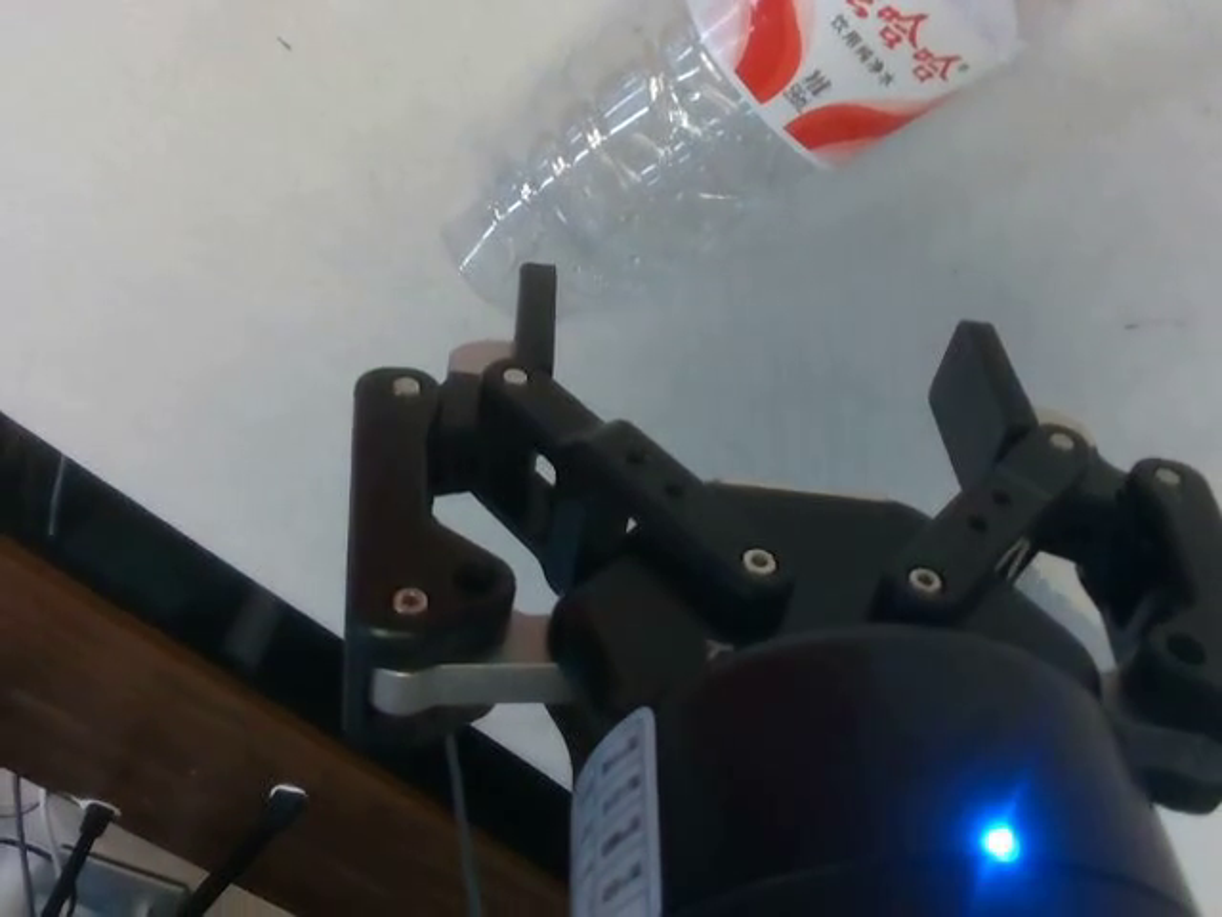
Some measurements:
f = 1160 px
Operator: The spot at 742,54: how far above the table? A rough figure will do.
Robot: ~5 cm
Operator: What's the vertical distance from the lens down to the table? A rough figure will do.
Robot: ~29 cm
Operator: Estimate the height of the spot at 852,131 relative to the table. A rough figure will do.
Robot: ~5 cm
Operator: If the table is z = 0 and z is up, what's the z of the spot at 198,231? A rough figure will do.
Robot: ~0 cm
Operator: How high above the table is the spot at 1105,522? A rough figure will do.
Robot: ~18 cm
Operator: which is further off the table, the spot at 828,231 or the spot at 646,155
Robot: the spot at 646,155
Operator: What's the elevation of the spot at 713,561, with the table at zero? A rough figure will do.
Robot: ~21 cm
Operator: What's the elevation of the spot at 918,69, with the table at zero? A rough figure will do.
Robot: ~5 cm
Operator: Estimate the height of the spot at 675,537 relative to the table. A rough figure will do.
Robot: ~21 cm
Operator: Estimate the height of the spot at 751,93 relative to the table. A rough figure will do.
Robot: ~6 cm
